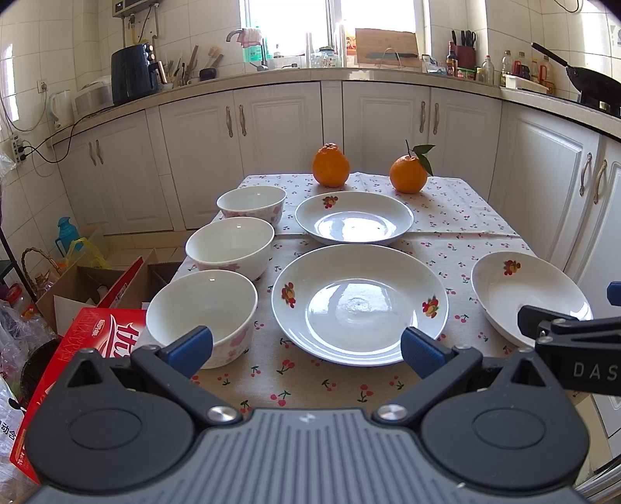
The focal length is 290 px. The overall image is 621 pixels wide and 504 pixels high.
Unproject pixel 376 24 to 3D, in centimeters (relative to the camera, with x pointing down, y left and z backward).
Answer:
(-138.2, -39.7, -123.5)

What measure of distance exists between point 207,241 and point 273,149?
951 millimetres

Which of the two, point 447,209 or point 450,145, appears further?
point 450,145

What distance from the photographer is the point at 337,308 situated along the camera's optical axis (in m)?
0.31

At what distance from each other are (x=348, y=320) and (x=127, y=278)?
2.381ft

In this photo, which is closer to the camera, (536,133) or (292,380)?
(292,380)

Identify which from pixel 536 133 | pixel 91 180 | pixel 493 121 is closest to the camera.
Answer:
pixel 536 133

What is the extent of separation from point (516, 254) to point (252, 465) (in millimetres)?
418

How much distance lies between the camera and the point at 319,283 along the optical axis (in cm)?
33.7

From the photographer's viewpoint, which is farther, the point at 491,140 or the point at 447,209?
the point at 491,140

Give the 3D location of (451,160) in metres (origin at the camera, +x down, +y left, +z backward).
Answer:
(-0.462, -0.659, -1.159)

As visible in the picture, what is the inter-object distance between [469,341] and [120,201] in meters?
1.70

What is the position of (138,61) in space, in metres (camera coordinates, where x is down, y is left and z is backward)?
(-0.961, 0.817, -0.965)

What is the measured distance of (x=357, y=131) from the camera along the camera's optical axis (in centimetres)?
113.4

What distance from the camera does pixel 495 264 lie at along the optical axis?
32.8 cm

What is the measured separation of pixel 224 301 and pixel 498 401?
0.892ft

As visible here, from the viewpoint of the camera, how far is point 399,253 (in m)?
0.34

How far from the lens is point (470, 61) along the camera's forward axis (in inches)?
44.42

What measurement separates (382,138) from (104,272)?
119.9cm

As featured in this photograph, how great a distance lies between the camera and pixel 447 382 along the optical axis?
7.0 cm

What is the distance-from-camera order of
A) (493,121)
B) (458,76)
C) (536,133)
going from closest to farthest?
(536,133) → (493,121) → (458,76)

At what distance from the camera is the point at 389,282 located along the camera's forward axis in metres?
0.33

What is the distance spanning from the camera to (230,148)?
3.939 feet
